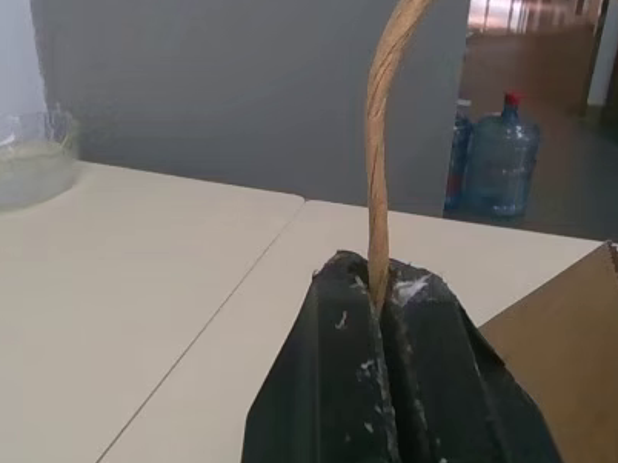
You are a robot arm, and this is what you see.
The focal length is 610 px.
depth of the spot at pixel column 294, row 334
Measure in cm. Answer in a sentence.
The camera's distance to the spot at pixel column 294, row 334 comes out to 7.6 cm.
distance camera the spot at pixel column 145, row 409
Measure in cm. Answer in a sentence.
The picture puts the spot at pixel column 145, row 409 at a depth of 39.2 cm.
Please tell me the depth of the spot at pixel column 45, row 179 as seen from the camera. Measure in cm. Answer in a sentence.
The estimated depth of the spot at pixel column 45, row 179 from the camera is 66.6 cm.
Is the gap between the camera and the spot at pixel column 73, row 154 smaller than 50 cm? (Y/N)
N.
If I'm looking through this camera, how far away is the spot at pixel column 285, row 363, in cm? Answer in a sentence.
From the lens, the spot at pixel column 285, row 363 is about 7.2 cm away.
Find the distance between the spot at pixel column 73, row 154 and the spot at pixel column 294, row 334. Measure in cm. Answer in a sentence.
Going straight from the spot at pixel column 73, row 154 to the spot at pixel column 294, row 334 covers 71.3 cm.
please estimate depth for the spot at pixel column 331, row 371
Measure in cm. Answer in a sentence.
Relative to the camera, the spot at pixel column 331, row 371 sits at a depth of 6.6 cm.
